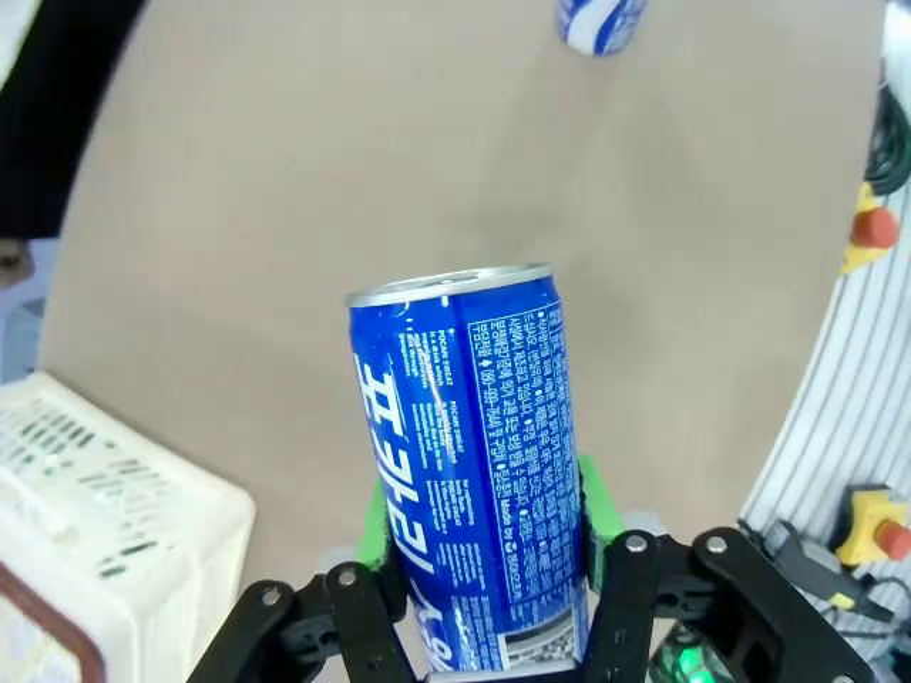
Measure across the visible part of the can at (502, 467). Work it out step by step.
Physical size ≈ 4.4 cm
Edge pixels: (384, 485), (575, 456)
Size in the image = √((575 − 384)² + (485 − 456)²) = 193 px
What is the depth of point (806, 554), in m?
0.431
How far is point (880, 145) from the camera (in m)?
0.371
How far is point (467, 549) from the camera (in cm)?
10.5
